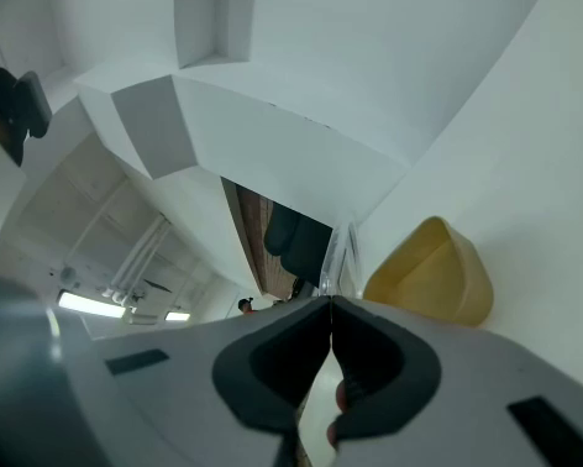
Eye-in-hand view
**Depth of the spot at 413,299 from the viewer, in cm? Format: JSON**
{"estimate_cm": 20.1}

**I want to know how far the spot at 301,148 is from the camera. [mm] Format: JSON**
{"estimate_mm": 447}

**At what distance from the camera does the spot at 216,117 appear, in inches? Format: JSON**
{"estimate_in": 19.0}

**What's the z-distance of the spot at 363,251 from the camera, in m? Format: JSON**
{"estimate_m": 0.470}

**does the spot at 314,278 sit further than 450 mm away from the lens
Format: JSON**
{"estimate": true}

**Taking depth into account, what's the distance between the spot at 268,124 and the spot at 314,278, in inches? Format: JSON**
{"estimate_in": 32.6}

